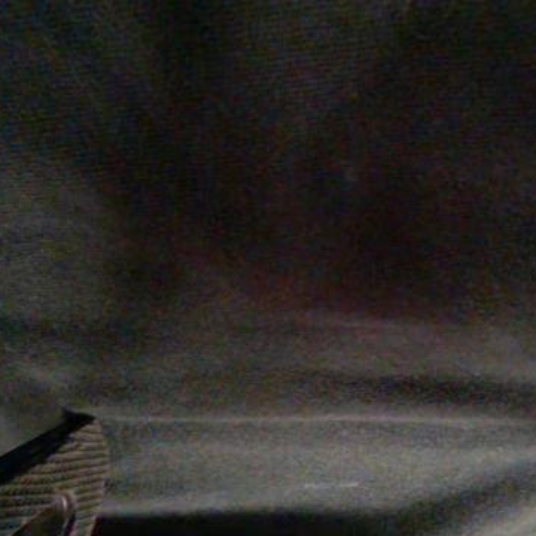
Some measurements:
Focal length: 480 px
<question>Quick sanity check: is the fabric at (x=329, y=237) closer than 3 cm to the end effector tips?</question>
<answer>No.</answer>
